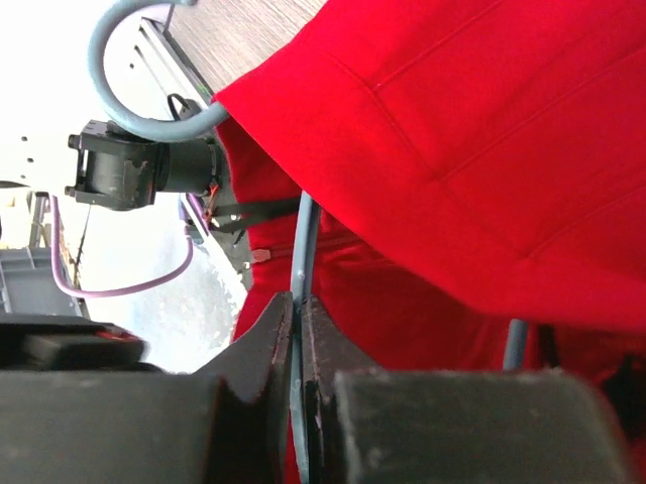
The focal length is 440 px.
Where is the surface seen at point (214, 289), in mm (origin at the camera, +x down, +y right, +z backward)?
(57, -129, -510)

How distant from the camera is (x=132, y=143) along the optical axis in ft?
1.281

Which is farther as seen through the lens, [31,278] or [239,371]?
[31,278]

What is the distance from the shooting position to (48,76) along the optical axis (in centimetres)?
62.6

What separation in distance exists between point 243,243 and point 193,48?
265mm

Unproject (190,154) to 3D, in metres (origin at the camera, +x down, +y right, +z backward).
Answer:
(-0.092, -0.141, -0.457)

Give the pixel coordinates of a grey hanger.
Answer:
(304, 242)

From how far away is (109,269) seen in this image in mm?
802

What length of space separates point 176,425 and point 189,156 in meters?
0.457

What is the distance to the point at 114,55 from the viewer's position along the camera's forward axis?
67.1cm

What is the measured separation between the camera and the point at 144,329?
0.684 meters

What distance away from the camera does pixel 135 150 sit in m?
0.394

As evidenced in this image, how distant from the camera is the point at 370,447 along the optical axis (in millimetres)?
31

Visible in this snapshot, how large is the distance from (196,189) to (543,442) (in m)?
0.480

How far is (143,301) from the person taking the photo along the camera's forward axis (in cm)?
68.3

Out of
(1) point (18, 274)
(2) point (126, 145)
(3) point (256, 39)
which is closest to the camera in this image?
(2) point (126, 145)

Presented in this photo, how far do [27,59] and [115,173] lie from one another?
0.365 meters

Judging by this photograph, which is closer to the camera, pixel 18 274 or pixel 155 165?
pixel 155 165
